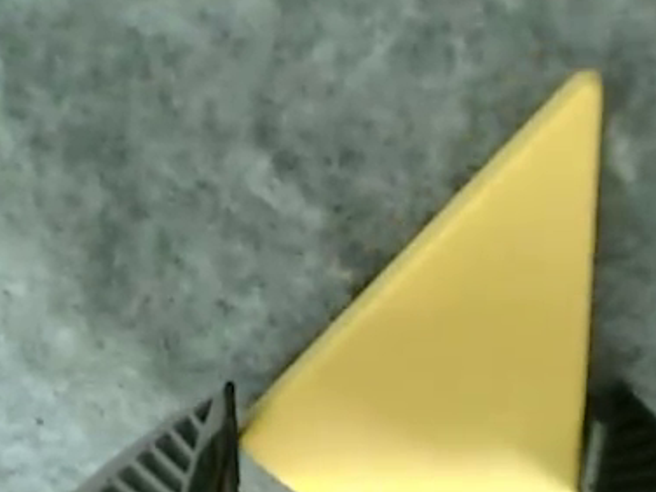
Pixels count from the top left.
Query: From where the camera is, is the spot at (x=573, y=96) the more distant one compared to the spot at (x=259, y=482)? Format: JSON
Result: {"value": false}
